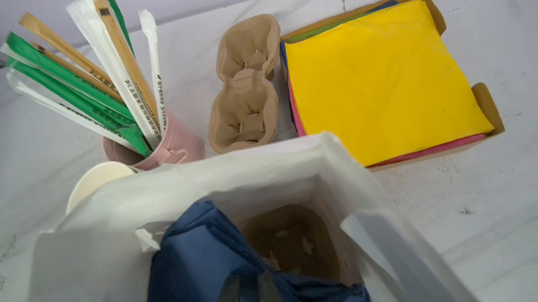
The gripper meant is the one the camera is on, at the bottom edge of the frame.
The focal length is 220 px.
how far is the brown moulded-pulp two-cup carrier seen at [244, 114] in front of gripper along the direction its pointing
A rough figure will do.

11 in more.

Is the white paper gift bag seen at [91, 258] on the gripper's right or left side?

It's left for the white paper gift bag seen at [91, 258].

